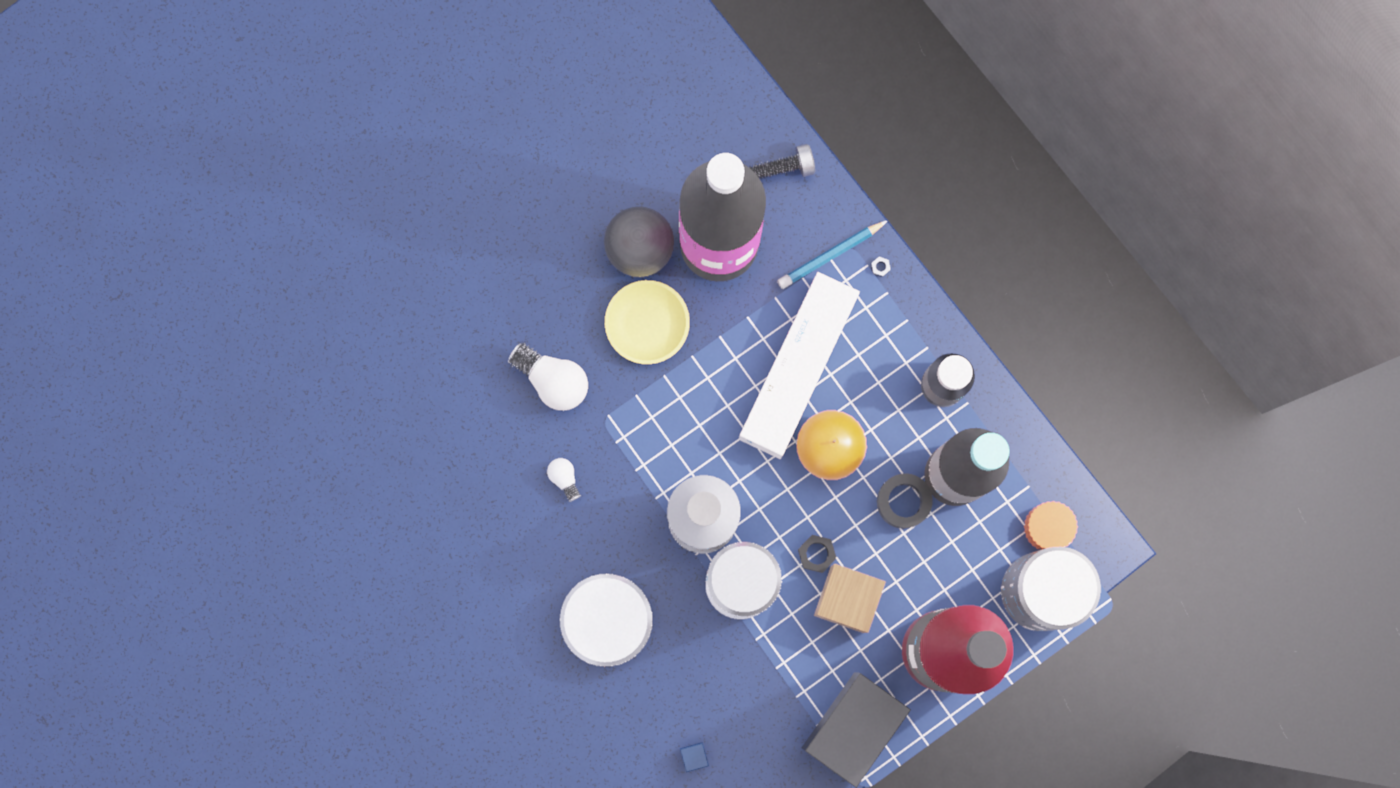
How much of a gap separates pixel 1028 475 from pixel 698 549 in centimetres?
33.1

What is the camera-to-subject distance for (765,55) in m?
2.72

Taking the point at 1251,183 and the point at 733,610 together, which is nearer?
the point at 733,610

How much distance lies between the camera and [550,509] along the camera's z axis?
2.00 meters

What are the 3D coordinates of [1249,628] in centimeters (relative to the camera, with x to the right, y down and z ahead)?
(68.7, 29.3, 263.4)

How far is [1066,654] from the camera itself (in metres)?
2.63

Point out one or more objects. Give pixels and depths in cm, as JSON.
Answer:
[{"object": "bottle", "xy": [703, 514], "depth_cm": 186.4}, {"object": "cap", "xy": [1050, 525], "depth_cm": 197.6}]

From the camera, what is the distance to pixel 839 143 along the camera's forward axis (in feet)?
8.88

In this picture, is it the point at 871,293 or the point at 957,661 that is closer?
the point at 957,661

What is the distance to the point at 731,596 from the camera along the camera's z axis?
186.9cm

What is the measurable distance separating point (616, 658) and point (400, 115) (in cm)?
56.7

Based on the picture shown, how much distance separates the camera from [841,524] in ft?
6.56

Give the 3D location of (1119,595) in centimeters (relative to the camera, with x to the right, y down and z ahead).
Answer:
(52.5, 25.2, 263.7)

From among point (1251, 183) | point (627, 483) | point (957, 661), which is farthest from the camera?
point (1251, 183)

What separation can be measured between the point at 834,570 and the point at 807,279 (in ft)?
0.94

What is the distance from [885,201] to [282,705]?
3.605 feet

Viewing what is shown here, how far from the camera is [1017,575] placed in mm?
1904

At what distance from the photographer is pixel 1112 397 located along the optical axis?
2.67m
